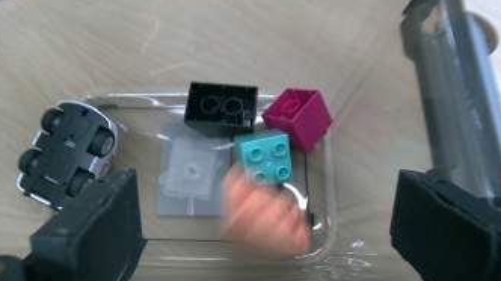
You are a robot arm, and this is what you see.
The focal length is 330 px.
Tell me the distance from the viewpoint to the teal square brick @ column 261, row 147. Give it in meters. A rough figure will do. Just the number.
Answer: 0.21
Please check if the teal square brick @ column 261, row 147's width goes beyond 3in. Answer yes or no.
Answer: No
